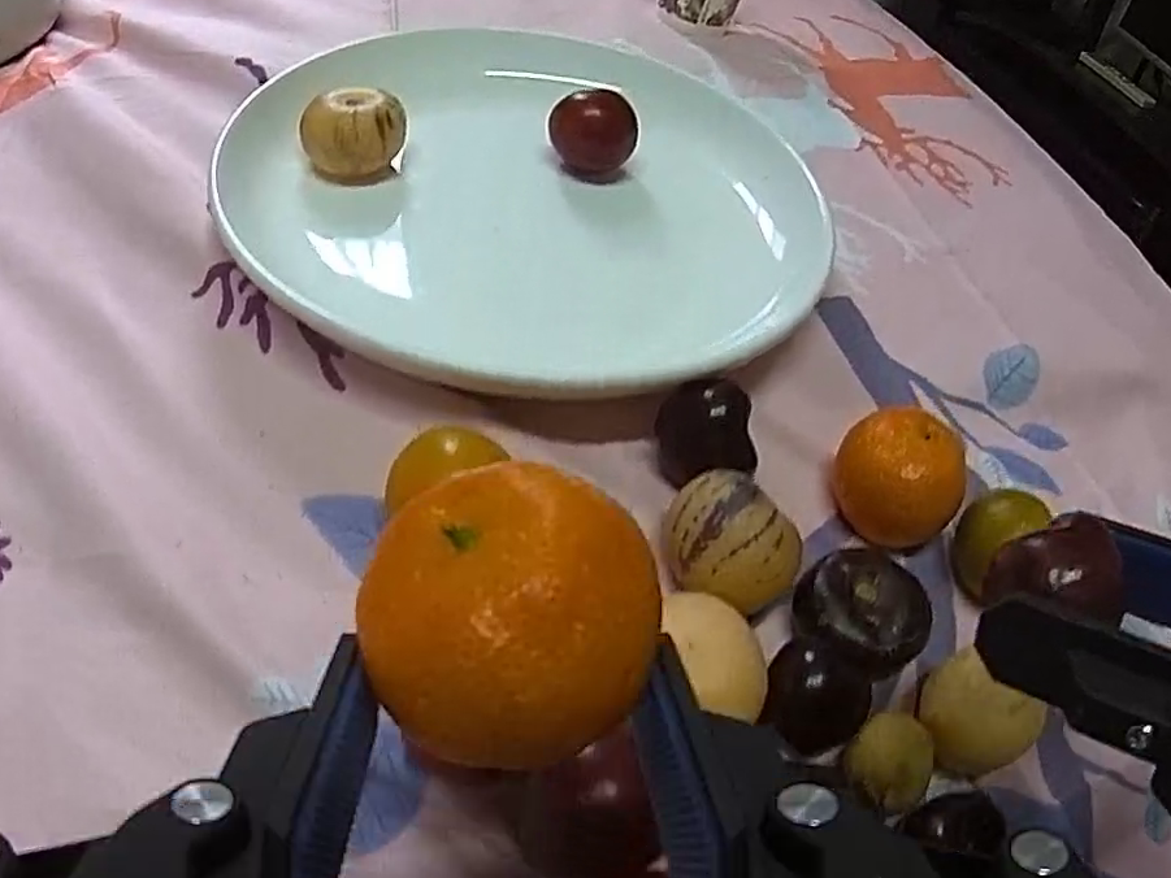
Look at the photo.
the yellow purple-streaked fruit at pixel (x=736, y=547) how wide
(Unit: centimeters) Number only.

3.5

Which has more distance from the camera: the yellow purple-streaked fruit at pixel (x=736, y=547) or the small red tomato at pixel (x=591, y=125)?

small red tomato

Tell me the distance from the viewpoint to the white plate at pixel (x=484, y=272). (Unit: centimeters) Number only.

30.1

